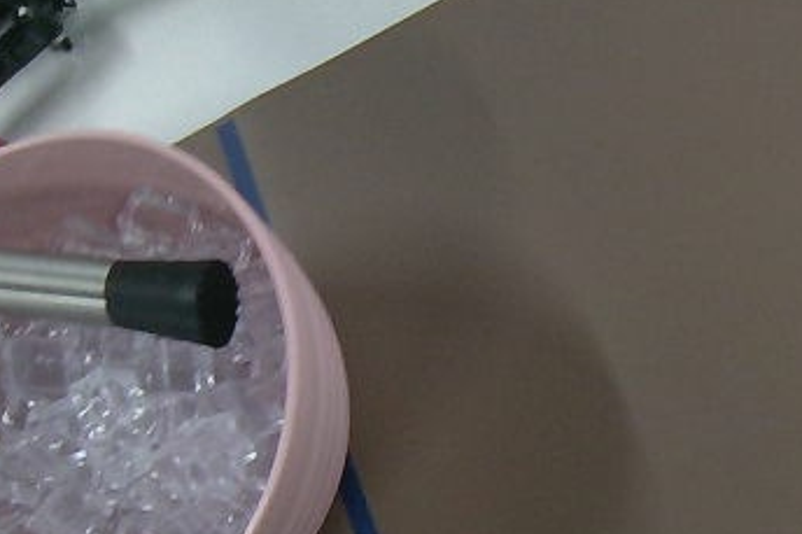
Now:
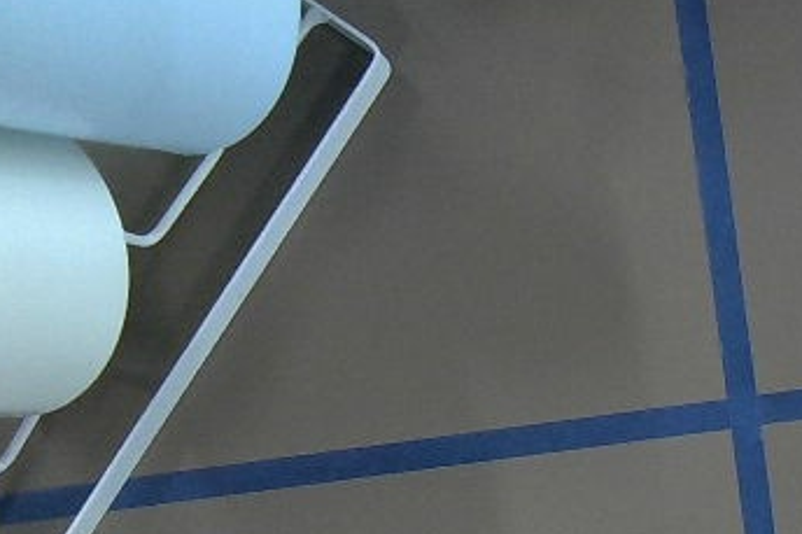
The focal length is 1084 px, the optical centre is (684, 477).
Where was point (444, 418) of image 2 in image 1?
out of view
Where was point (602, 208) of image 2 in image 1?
out of view
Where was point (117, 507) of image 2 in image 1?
out of view
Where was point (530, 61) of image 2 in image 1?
out of view
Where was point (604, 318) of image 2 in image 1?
out of view
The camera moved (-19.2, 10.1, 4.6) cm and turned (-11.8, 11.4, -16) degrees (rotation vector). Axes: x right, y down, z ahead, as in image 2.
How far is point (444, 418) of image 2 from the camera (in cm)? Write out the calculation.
Match in image 1: out of view, so can't triangulate
Depth: about 35.5 cm
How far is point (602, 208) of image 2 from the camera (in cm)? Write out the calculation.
Match in image 1: out of view, so can't triangulate
Depth: about 35.3 cm
